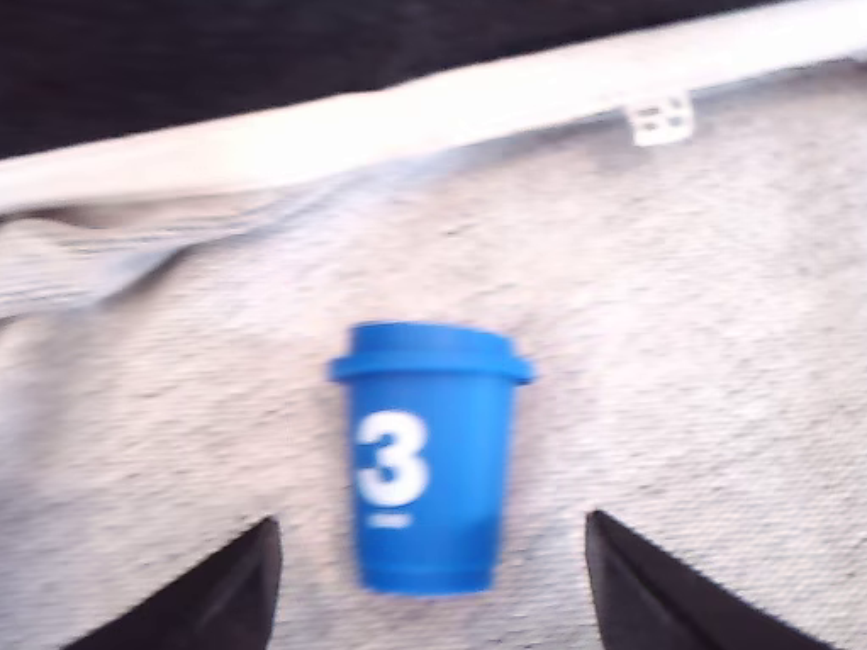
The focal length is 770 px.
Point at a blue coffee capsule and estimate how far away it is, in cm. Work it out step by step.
Pixel: (426, 457)
Opposite edges: (432, 325), (432, 594)
Apparent size = 594 − 325 = 269 px
Physical size ≈ 4.6 cm
Distance = focal length × physical size ÷ apparent size = 770 × 4.6 ÷ 269 = 13.2 cm
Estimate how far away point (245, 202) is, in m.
0.151
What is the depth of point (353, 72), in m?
0.138
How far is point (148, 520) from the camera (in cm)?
15.3
